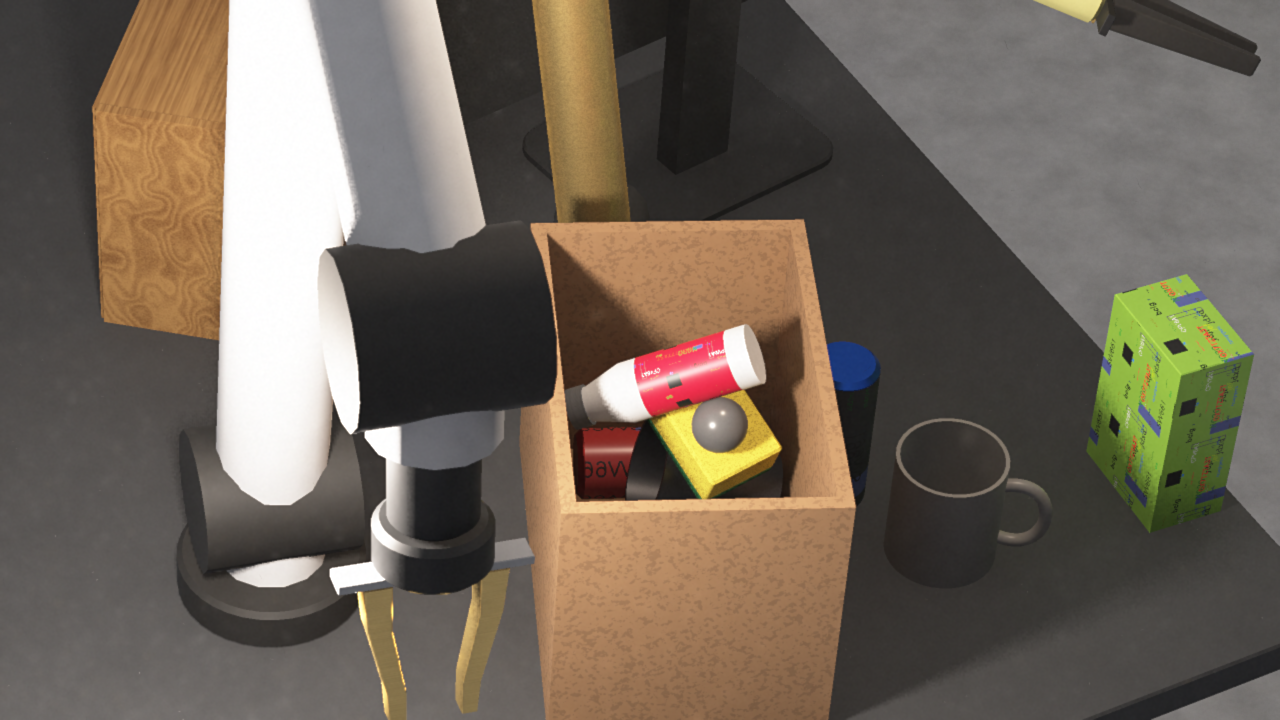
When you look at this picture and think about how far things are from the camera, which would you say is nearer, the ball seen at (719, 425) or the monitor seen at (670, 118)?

The ball

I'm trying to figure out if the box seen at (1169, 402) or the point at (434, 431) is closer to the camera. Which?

The point at (434, 431)

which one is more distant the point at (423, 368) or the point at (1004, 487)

The point at (1004, 487)

